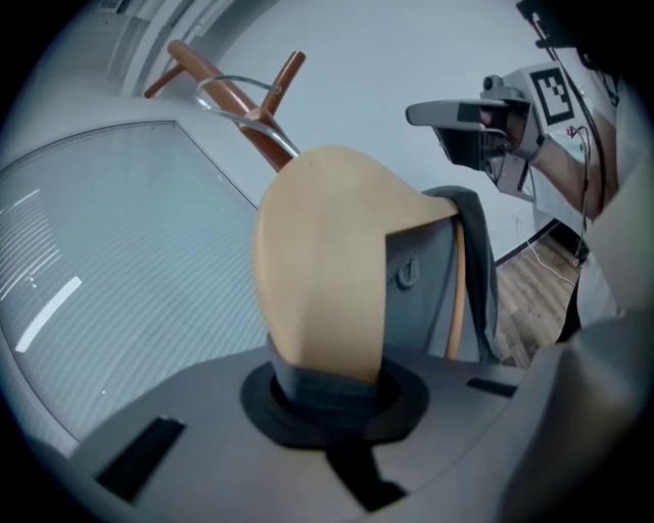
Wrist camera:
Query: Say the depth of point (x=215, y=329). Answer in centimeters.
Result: It's roughly 37.4 cm from the lens.
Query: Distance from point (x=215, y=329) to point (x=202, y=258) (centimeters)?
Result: Around 22.4 cm, point to point.
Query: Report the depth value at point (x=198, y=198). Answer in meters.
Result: Looks like 0.478 m.
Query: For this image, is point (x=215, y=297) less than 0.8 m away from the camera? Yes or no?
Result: yes
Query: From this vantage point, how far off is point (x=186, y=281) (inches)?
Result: 13.6 in from the camera.
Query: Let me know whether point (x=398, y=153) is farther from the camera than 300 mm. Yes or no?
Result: yes
